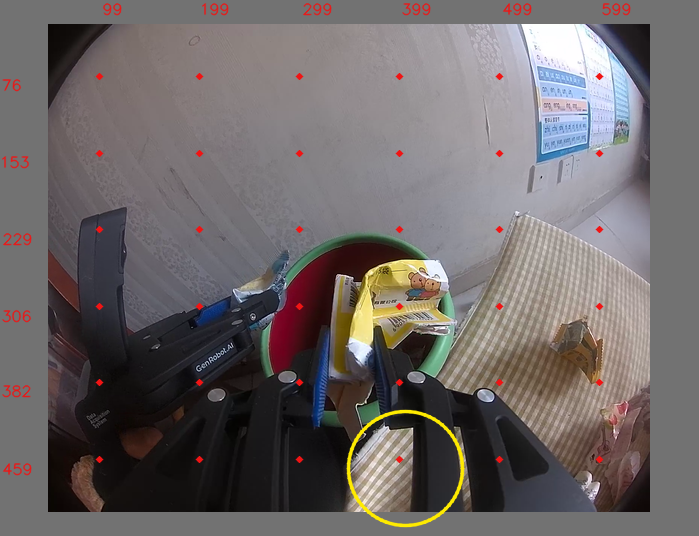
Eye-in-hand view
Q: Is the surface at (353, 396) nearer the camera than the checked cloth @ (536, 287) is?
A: Yes.
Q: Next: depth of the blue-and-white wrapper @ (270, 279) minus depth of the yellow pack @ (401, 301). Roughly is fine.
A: 43 mm.
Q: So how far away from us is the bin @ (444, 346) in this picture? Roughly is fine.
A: 189 mm.
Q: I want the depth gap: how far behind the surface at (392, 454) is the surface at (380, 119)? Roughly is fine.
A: 156 mm.
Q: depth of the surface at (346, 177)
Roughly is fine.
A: 386 mm.
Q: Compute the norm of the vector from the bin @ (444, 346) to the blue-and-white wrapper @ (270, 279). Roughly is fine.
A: 164 mm.
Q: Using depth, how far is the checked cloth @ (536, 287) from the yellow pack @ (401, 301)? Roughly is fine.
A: 199 mm.
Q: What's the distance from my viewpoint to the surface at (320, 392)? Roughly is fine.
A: 79 mm.
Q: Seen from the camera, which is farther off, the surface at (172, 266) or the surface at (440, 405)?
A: The surface at (172, 266).
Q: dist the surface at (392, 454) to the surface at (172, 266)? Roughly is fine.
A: 546 mm.
